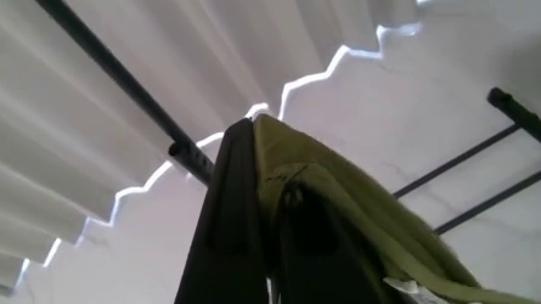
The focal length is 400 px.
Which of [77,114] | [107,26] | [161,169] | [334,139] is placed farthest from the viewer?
[161,169]

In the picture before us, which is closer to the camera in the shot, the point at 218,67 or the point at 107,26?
the point at 107,26

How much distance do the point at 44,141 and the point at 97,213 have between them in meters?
0.412

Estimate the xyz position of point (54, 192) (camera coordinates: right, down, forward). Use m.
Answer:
(-0.783, 0.149, 1.336)

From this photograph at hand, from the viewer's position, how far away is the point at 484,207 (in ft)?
3.645

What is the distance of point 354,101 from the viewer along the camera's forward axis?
141.4cm

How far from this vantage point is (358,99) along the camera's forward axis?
1.416m

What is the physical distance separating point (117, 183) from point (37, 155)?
1.110 ft

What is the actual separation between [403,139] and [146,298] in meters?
1.006

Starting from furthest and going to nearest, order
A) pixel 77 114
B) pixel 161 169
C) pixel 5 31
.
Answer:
pixel 161 169 > pixel 77 114 > pixel 5 31

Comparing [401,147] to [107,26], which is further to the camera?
[401,147]

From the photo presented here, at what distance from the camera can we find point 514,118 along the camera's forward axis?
1.181 m

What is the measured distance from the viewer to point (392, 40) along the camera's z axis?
4.875ft

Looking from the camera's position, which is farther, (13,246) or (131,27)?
(13,246)

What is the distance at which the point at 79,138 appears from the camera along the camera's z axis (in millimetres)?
1249

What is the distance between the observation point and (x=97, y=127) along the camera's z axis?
4.098 feet

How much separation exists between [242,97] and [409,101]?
0.566m

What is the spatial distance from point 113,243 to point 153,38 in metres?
0.832

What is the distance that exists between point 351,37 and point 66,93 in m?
0.993

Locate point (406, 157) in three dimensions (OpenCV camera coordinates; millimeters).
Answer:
(414, 16, 1252)

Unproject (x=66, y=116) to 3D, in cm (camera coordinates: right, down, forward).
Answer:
(-64.4, -11.3, 116.4)

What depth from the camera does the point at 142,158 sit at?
1.449 m

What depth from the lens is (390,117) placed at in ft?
4.389
